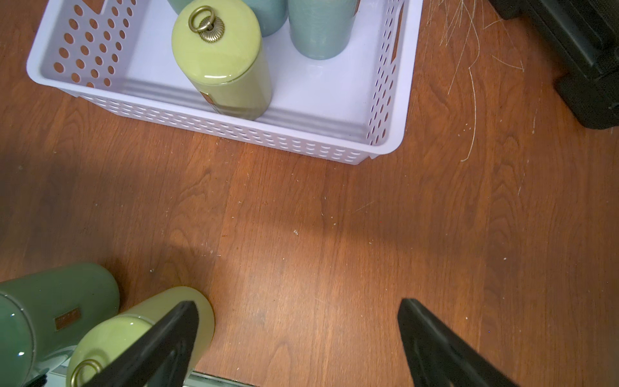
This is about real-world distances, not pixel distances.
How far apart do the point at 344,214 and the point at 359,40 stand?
0.681ft

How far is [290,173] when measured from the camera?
0.260 m

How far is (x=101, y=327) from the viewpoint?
15.9 centimetres

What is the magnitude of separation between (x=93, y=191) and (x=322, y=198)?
27.4 centimetres

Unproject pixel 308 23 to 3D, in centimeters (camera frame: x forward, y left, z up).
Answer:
(22.8, -1.0, 16.3)

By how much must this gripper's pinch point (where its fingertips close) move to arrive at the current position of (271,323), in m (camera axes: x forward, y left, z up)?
(0.145, 0.031, -0.087)

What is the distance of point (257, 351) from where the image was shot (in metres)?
0.238

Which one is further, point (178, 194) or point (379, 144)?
point (178, 194)

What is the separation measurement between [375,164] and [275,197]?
125 millimetres

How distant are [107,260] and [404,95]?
0.352m

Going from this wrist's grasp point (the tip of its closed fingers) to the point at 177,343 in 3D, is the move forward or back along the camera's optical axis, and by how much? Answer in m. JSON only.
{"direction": "back", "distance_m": 0.018}

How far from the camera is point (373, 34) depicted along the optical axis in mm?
277

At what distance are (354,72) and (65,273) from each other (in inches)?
14.51

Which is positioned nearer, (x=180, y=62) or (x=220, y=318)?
(x=180, y=62)

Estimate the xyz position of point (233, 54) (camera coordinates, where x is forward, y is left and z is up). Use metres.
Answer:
(0.182, 0.055, 0.106)

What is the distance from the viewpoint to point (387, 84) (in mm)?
211

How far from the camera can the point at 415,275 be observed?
244 millimetres

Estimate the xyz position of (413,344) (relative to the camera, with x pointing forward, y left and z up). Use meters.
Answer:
(0.082, -0.043, -0.055)

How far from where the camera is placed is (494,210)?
9.85 inches

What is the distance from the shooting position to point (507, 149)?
0.259 metres

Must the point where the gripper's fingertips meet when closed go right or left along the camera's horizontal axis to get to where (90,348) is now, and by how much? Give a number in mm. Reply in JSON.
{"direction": "left", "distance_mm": 150}

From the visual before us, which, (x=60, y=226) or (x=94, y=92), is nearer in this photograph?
(x=94, y=92)

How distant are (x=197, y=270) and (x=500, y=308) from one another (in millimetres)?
339

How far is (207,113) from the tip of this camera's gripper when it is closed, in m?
0.164

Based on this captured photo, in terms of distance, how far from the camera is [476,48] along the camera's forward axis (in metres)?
0.275
